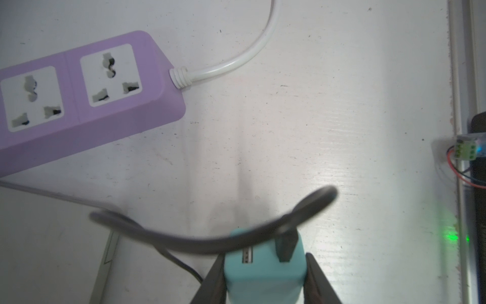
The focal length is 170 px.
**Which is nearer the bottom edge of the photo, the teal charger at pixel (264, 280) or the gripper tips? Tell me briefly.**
The teal charger at pixel (264, 280) is closer to the bottom edge than the gripper tips.

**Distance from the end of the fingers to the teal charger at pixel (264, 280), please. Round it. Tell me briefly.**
The teal charger at pixel (264, 280) is located 2cm from the end effector's fingertips.

